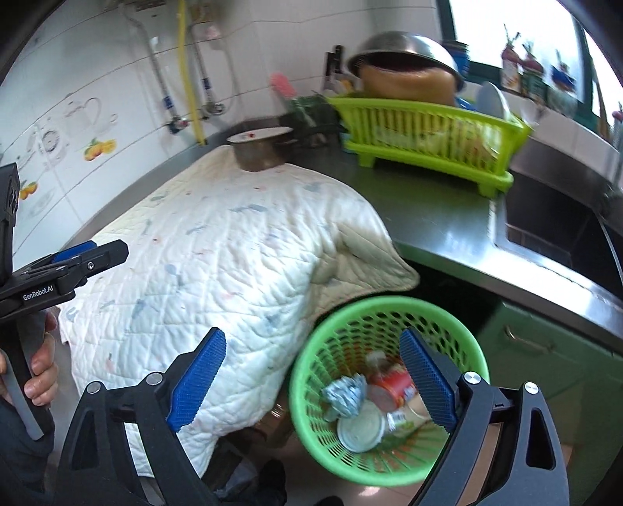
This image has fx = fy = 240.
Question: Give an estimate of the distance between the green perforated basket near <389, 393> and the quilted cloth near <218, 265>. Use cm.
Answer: It comes to 33.0 centimetres.

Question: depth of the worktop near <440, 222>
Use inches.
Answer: Roughly 14.3 inches from the viewpoint.

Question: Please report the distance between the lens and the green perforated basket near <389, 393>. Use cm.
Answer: Looks like 30.0 centimetres.

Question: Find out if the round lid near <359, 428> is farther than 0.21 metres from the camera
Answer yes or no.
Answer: yes

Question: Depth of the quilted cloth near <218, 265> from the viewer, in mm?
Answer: The depth is 366 millimetres.

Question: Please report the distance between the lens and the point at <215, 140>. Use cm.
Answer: Maybe 66.9 centimetres.

